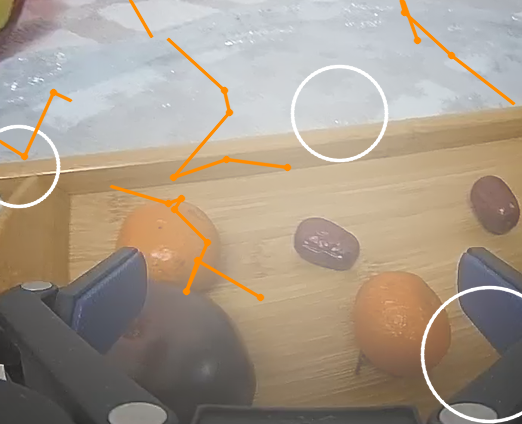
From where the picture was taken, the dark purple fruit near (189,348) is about 165 mm away.
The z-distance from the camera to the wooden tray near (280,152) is 279 mm.
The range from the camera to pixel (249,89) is 368 mm.
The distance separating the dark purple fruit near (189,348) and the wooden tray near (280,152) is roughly 138 mm.
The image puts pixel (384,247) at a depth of 252 mm.
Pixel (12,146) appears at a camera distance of 313 mm.
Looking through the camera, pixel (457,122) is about 298 mm away.
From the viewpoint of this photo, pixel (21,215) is 231 mm away.
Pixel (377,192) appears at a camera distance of 277 mm.
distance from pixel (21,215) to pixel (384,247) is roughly 162 mm
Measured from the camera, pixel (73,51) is 378 mm away.
